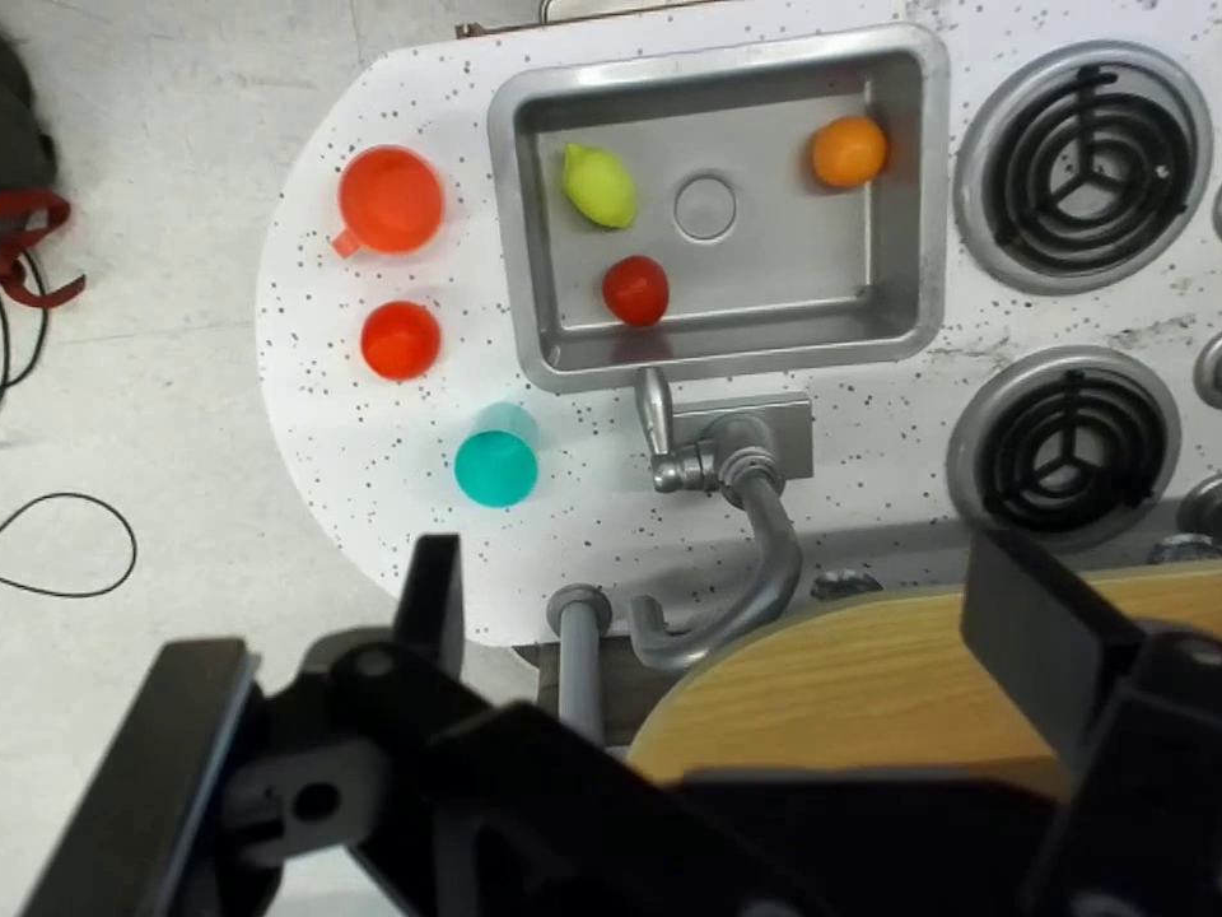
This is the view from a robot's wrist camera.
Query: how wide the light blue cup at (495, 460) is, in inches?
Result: Approx. 1.8in.
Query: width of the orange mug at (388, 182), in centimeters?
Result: Approx. 5.6cm.
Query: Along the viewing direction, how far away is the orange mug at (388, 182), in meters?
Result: Approx. 0.495m.
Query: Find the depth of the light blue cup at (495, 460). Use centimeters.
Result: Approx. 51.7cm.
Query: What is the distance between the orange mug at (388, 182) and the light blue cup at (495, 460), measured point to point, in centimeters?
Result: Approx. 15.9cm.
